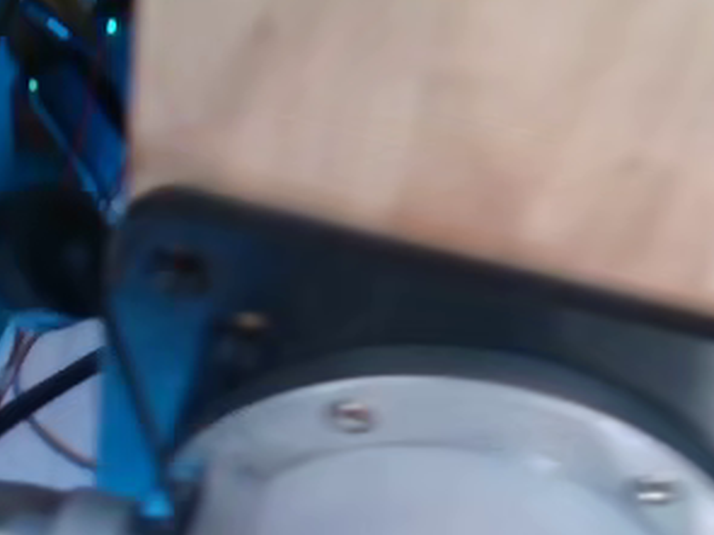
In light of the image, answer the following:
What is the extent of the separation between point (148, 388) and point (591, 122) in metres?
0.095

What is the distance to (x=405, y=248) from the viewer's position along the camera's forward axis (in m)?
0.238

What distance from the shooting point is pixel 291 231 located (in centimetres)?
23.7

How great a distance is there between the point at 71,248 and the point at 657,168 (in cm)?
9.8

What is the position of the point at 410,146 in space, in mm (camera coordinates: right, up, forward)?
(8, 18, 226)

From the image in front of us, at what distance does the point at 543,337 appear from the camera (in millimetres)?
239

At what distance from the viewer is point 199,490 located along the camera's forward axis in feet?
0.846

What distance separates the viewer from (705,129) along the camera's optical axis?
215 millimetres

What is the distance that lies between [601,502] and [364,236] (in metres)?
0.061

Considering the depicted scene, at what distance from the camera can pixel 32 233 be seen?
24.7cm

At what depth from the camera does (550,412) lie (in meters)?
0.241

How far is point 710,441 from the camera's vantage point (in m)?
0.249

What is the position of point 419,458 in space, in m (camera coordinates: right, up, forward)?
(0.011, -0.032, 0.245)

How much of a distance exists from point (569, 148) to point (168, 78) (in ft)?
0.201

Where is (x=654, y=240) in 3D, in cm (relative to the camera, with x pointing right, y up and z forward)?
(4.6, 0.4, 22.9)

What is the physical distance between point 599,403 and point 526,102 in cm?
5.4

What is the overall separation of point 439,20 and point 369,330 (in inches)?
2.24

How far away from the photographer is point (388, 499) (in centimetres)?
23.9
